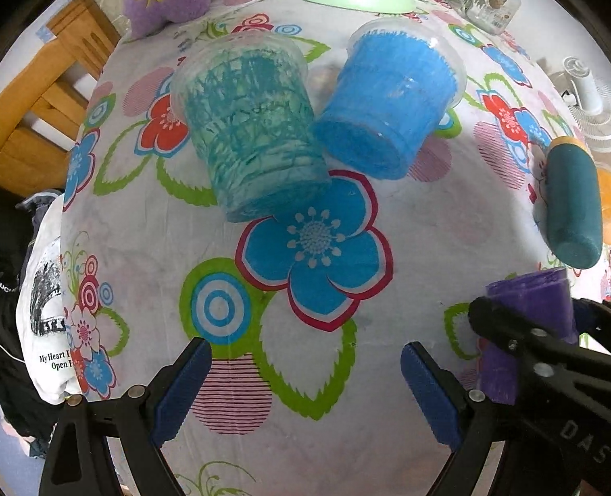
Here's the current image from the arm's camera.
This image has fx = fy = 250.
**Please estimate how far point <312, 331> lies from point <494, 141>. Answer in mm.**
210 millimeters

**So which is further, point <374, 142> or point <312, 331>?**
point <312, 331>

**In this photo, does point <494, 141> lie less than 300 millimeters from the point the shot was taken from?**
yes

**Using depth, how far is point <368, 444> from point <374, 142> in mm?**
168 millimeters

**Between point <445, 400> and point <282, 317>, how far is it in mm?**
92 millimeters

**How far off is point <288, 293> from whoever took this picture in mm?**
132 millimeters

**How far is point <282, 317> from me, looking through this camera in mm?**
129 millimeters

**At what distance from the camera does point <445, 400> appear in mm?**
62 millimeters

